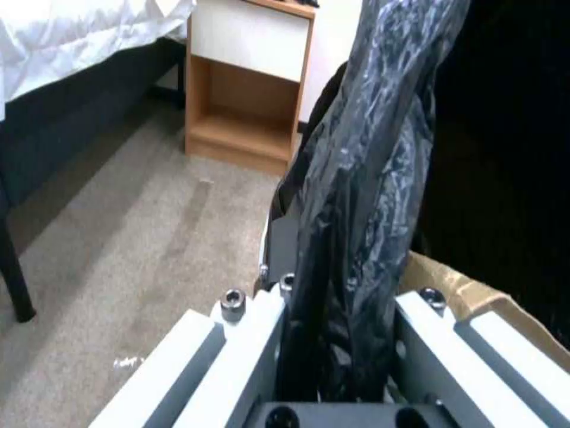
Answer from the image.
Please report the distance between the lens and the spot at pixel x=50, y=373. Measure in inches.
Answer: Approximately 18.6 inches.
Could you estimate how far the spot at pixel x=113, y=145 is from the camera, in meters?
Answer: It's about 1.007 meters away.
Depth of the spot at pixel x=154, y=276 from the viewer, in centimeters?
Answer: Somewhere near 65.2 centimeters.
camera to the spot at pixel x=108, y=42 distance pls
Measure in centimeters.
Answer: About 51.5 centimeters.
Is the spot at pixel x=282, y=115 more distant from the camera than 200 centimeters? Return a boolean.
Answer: false
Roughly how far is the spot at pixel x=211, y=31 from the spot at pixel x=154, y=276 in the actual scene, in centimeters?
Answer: Around 57.7 centimeters.
